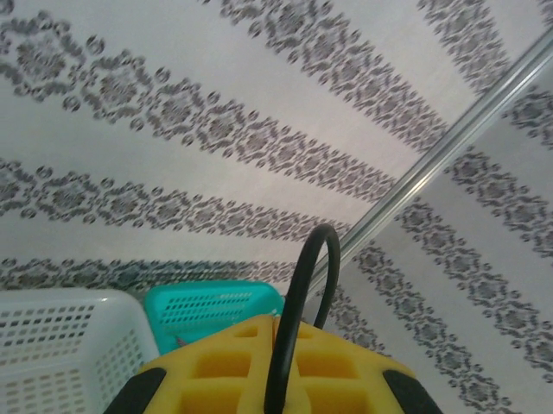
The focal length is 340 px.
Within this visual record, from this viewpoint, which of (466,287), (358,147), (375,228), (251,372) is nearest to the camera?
(251,372)

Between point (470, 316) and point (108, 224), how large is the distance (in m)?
0.62

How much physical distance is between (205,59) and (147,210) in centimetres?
19.9

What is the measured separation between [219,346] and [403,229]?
696mm

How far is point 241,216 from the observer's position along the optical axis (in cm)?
53.0

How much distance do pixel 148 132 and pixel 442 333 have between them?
2.038 feet

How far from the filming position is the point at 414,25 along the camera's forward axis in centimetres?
41.5

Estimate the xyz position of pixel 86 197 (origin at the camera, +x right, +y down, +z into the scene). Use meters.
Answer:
(-0.199, -0.014, 0.366)

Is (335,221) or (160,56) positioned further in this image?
(335,221)

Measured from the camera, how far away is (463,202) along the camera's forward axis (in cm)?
63.7

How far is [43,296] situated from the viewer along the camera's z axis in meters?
0.36

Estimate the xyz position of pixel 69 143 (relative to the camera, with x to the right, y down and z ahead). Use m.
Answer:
(-0.188, -0.062, 0.314)

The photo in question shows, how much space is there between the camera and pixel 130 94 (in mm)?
309

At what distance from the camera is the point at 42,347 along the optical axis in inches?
15.39

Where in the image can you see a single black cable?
[302, 285]

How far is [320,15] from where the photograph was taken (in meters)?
0.34

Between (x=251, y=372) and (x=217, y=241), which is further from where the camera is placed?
(x=217, y=241)

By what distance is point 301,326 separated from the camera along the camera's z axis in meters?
0.08
